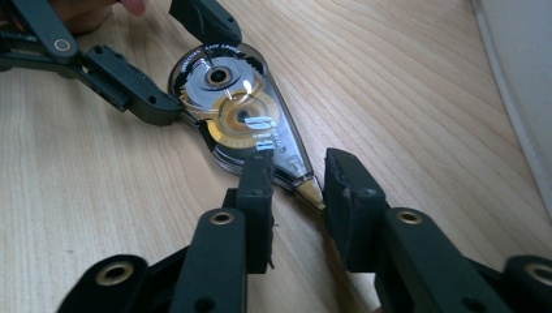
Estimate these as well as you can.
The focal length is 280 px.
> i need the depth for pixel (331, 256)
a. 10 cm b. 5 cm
a
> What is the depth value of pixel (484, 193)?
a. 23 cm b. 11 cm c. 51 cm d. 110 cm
b
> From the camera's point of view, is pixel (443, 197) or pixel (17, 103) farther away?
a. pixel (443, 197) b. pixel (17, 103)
b
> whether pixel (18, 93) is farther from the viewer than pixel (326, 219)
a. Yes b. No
a
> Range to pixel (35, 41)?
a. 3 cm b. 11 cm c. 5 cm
b
